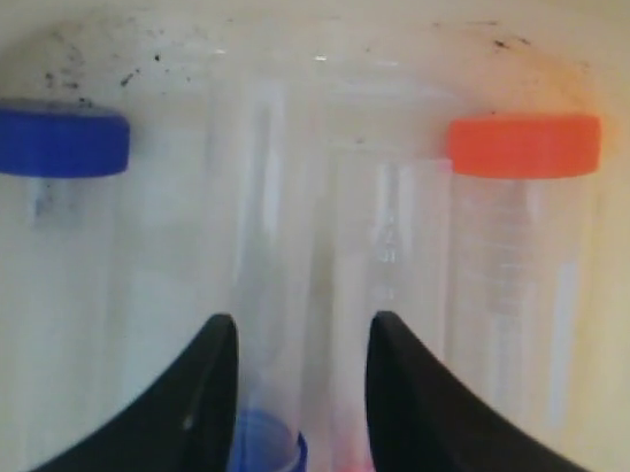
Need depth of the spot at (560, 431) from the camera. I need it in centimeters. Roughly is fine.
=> 16cm
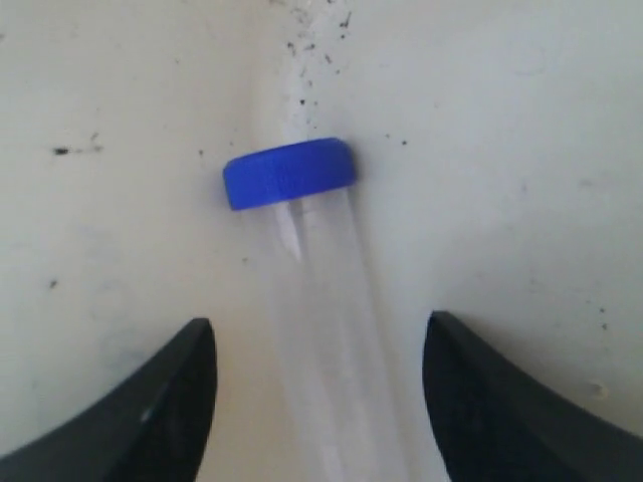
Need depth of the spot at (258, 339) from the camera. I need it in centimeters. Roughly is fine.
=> 13cm
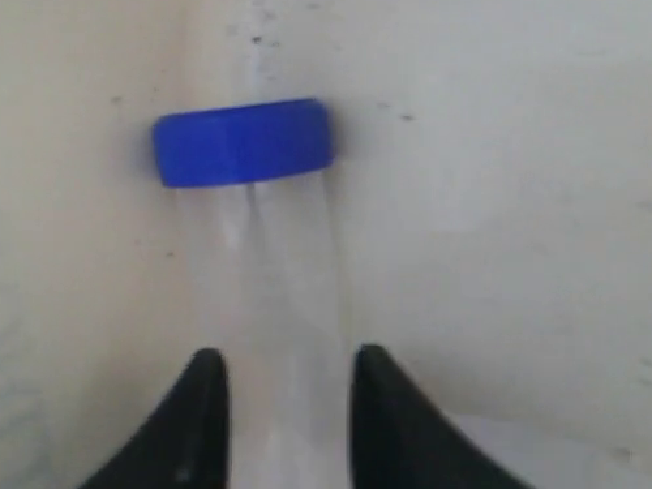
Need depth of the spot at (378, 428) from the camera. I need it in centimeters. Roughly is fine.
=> 9cm
